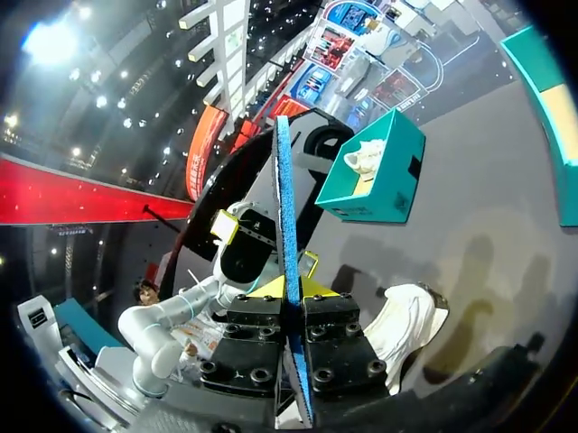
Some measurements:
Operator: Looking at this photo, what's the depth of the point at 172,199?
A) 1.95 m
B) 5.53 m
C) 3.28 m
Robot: B
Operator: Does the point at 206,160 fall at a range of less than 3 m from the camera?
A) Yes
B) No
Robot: B
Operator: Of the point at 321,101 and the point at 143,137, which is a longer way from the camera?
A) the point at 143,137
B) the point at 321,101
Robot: B
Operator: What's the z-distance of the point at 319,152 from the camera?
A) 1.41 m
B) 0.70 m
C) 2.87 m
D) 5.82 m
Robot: C
